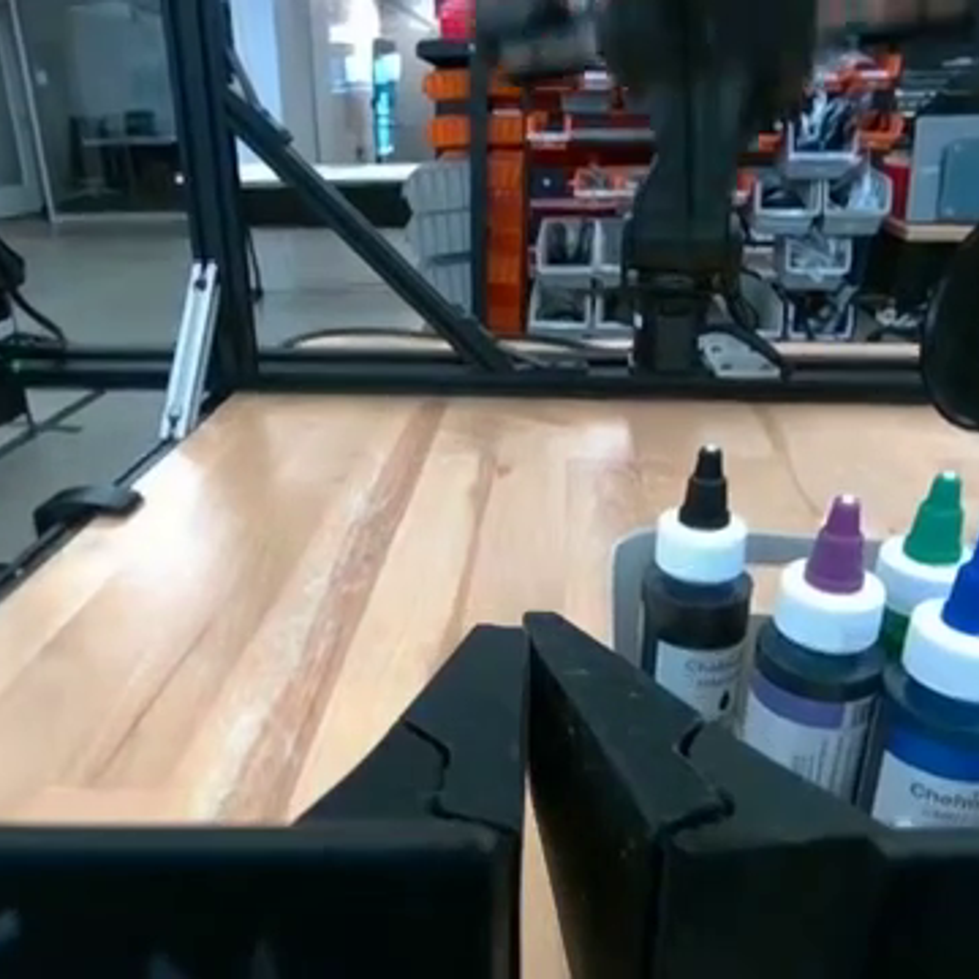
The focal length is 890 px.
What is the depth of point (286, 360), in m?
0.769
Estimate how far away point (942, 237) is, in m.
1.950
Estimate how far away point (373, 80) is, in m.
4.585
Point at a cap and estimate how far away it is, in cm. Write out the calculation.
Location: (936, 531)
Edges: (932, 479), (932, 564)
Size in pixels = 564 - 479 = 85 px
Real size: about 2.4 cm
Depth = focal length * real size / size in pixels = 890 * 2.4 / 85 = 25.1 cm
